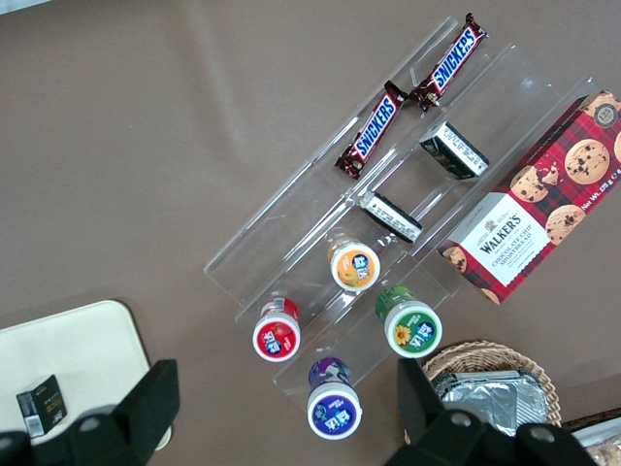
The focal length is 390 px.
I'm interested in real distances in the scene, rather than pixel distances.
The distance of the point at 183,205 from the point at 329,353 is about 30 centimeters.
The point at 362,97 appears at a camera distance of 55 centimeters.
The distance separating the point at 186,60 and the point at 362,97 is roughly 25 centimeters.
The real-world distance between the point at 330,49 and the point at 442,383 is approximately 49 centimeters.
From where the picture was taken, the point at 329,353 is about 57 centimeters away.
